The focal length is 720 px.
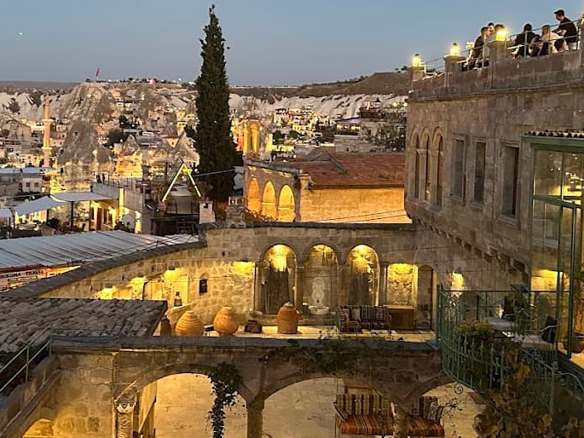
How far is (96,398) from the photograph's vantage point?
44.8 ft

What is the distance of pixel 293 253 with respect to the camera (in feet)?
85.5

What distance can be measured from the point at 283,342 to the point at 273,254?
1234cm

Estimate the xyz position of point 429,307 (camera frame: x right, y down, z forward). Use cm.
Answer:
(489, 311, 2622)

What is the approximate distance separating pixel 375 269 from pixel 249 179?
1329cm

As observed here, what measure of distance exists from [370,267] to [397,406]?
12.5 meters

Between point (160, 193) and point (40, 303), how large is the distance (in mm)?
30828

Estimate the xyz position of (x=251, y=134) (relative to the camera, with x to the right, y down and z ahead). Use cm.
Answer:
(-274, -569, 4754)

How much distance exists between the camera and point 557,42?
50.2ft

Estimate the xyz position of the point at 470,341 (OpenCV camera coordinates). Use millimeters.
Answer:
(2790, 1899, 11573)

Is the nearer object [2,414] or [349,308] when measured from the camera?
[2,414]

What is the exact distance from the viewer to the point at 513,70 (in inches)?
650

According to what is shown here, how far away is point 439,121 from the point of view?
70.2 ft

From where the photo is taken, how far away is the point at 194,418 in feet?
65.2

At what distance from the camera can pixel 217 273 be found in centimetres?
2504

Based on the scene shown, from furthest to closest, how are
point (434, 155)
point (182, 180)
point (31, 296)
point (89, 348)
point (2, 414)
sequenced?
1. point (182, 180)
2. point (434, 155)
3. point (31, 296)
4. point (89, 348)
5. point (2, 414)

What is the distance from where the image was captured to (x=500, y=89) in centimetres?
1710

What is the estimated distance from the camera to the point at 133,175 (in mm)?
56207

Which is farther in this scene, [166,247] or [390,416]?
[166,247]

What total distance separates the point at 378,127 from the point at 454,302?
222ft

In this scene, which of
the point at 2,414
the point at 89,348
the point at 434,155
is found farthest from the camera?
the point at 434,155

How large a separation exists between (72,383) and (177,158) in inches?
1920

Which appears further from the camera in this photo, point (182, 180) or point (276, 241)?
point (182, 180)
